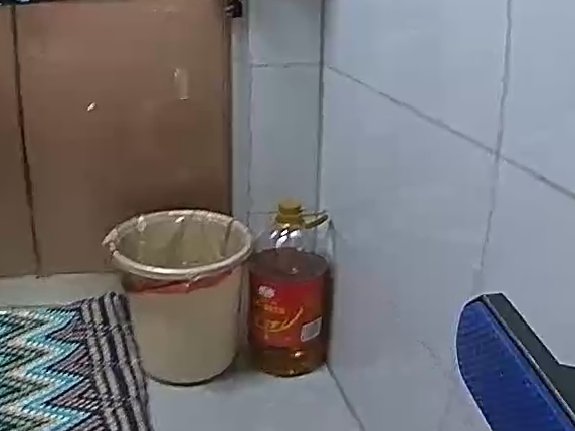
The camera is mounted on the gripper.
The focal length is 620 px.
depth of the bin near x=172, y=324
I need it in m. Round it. About 1.09 metres
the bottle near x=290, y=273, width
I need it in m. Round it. About 0.15 metres
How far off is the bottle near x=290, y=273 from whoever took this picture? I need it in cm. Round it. About 113 centimetres
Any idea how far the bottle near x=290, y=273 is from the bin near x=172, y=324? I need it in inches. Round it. About 9 inches
